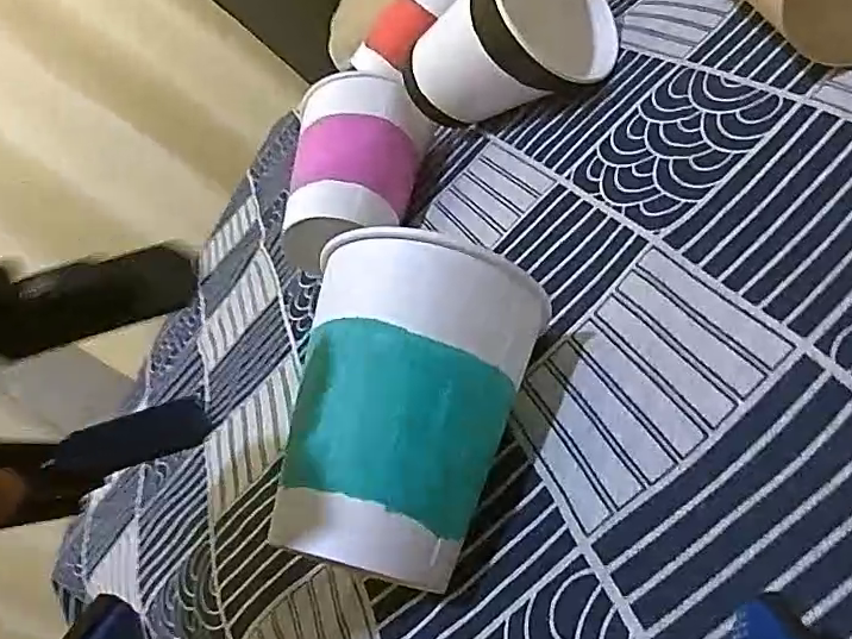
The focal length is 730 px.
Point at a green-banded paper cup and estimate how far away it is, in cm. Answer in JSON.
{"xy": [424, 334], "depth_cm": 19.3}
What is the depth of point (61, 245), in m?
0.986
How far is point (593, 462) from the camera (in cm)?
19.7
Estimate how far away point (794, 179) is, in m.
0.197
